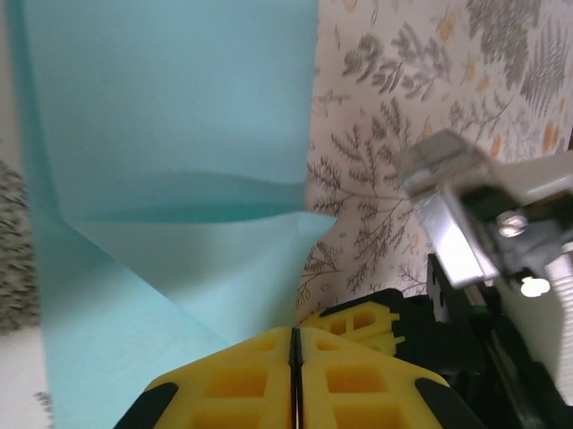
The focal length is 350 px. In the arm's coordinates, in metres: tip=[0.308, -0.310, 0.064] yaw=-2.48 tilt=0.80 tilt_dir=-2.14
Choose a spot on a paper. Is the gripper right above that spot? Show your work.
Paper: pixel (166, 109)
Going straight down, the gripper lands at: (209, 293)
Error right in the image ≈ -0.011 m
Error up in the image ≈ 0.063 m
Image right, in the arm's axes = (cos(yaw), sin(yaw)) = (cos(-2.48), sin(-2.48)) = (-0.789, -0.614)
Image up, in the arm's axes = (-sin(yaw), cos(yaw)) = (0.614, -0.789)
Move = error right × image right + error up × image up = -0.011 × (-0.789, -0.614) + 0.063 × (0.614, -0.789) = (0.047, -0.043) m
New position = tip + move = (0.308, -0.310) + (0.047, -0.043) = (0.355, -0.353) m
Distance to move = √(0.047² + (-0.043)²) = 0.064 m
Lined up (within 0.02 m)? 0.064 ≥ 0.02, so no
